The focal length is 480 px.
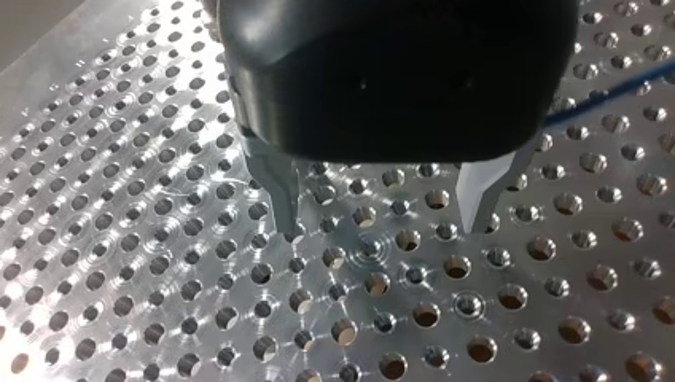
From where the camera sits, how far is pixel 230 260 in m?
0.190

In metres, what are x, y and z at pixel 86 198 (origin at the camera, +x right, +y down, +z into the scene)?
(-0.119, -0.004, 0.225)

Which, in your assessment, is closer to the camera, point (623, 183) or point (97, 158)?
point (623, 183)

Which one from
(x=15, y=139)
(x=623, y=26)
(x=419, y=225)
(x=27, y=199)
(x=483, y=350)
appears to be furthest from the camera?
(x=15, y=139)

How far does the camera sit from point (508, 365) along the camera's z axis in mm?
149

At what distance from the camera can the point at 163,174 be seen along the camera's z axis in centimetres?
22.1

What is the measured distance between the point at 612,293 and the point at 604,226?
2.4cm

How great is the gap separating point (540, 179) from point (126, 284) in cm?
16.5

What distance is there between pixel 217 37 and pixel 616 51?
192mm

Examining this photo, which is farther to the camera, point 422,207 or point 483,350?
point 422,207

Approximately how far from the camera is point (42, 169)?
24.3 centimetres

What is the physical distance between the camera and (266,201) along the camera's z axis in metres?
0.200

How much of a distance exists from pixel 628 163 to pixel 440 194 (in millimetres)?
66

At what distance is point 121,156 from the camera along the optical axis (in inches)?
9.15

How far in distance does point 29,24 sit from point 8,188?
13.7cm

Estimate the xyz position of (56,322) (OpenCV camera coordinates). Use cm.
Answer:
(-11.4, 4.6, 19.4)

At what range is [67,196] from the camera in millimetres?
227

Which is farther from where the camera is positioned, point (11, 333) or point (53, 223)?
point (53, 223)

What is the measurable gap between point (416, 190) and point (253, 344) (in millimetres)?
83

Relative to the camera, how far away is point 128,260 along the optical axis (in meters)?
0.201

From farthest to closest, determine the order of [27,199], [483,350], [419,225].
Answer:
[27,199] > [419,225] > [483,350]

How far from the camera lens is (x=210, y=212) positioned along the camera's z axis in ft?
0.668

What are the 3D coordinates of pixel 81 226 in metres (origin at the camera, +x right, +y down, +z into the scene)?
(-0.116, 0.009, 0.216)
